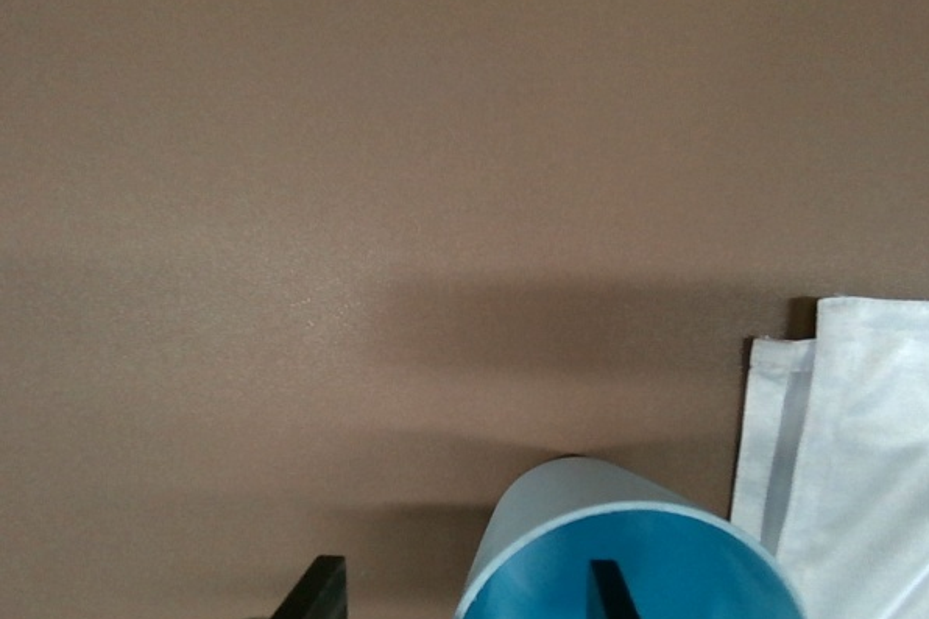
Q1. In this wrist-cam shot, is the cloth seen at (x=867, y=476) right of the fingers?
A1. yes

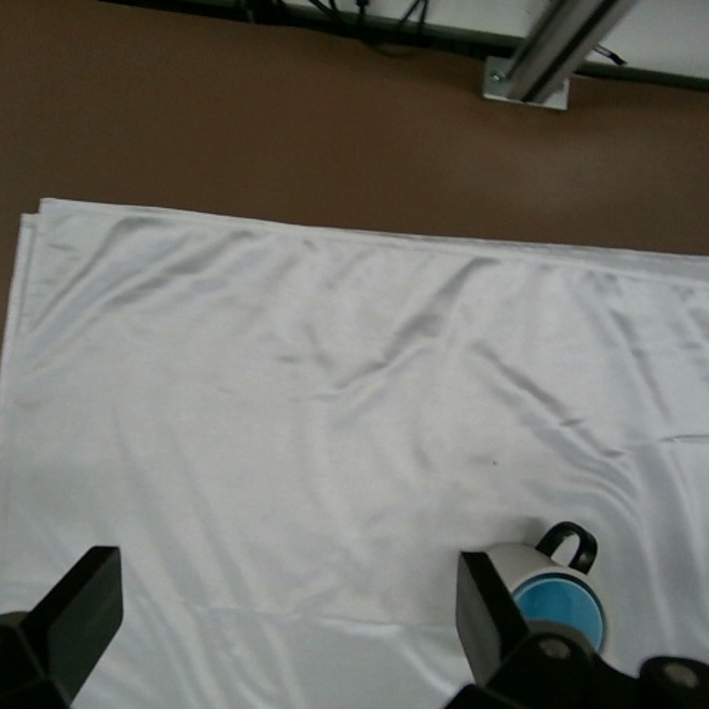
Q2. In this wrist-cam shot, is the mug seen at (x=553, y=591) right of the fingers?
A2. yes

